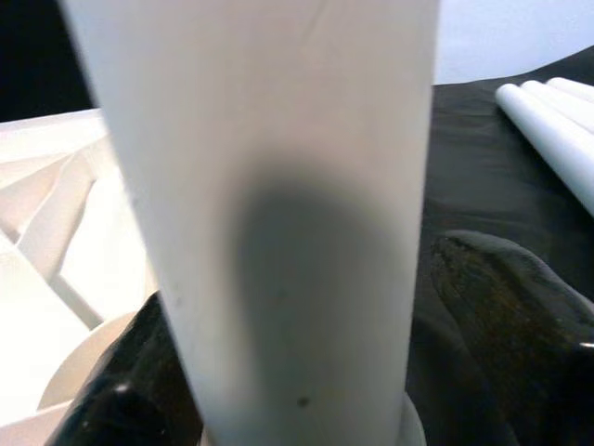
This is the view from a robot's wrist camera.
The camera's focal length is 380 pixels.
Next: the surface at (109,249) or the surface at (445,261), which is closer to the camera?
=> surface at (445,261)
What's the depth of the surface at (232,397) in this frame, in centimeters? Just the number.
=> 6.1
The surface at (518,371) or the surface at (43,232), which one's closer?
=> surface at (518,371)
